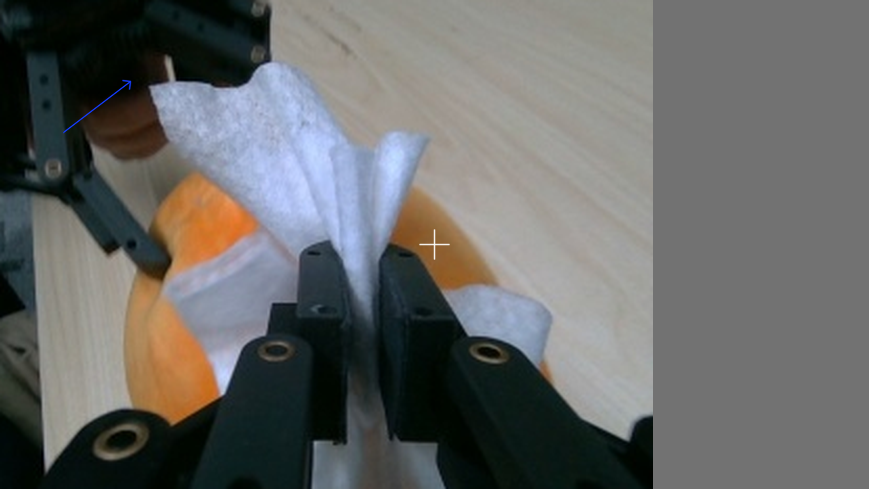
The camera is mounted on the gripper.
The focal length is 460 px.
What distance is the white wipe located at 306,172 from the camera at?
around 11.5 cm
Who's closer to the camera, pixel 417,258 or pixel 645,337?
pixel 417,258
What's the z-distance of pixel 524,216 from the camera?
around 23.7 cm
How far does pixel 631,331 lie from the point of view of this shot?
around 19.2 cm
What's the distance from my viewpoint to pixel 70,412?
around 20.4 cm
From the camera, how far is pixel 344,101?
around 32.4 cm
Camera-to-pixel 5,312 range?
around 41.7 cm
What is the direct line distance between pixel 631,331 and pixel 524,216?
around 7.2 cm
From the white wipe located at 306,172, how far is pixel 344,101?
around 22.6 cm
